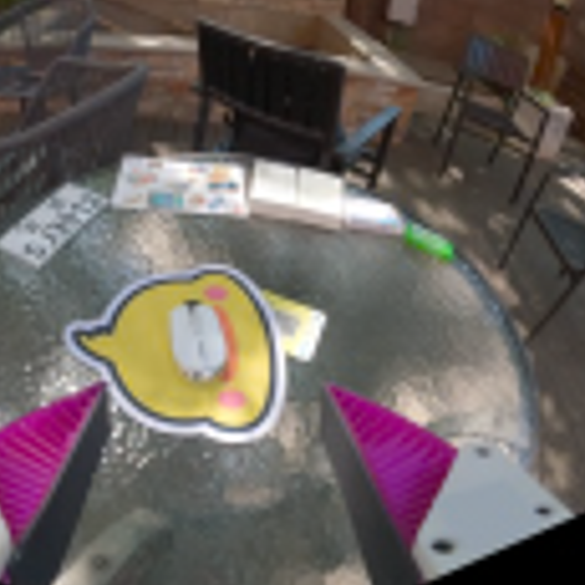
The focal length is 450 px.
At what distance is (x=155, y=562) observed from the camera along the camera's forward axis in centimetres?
31.9

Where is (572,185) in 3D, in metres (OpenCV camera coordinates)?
(2.457, -0.781, 3.170)

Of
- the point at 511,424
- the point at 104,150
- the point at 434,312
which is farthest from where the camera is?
the point at 104,150

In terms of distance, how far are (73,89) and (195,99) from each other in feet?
4.229

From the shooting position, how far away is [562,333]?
1808 millimetres

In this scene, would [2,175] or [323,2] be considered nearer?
[2,175]

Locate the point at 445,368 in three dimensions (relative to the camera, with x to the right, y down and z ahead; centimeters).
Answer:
(20.0, 10.2, 55.0)

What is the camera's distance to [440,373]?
542mm

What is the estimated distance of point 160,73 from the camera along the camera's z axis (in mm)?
2182

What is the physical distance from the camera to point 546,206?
2712 millimetres

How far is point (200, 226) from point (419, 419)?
40.2cm

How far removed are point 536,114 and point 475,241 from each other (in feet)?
5.831

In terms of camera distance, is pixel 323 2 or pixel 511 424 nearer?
pixel 511 424

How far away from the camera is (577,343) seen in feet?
5.837

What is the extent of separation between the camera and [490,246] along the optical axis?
216.5 cm

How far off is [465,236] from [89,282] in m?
2.033

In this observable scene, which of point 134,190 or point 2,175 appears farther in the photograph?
point 2,175

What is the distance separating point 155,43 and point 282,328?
7.191 feet

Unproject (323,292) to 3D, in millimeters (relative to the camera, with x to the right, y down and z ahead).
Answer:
(42, 1, 598)

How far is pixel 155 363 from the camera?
1.498 feet

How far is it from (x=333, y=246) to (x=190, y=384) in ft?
1.056

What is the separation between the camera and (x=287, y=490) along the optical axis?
39.8cm

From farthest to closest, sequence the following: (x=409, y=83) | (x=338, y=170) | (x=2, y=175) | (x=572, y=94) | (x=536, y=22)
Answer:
1. (x=572, y=94)
2. (x=536, y=22)
3. (x=409, y=83)
4. (x=338, y=170)
5. (x=2, y=175)
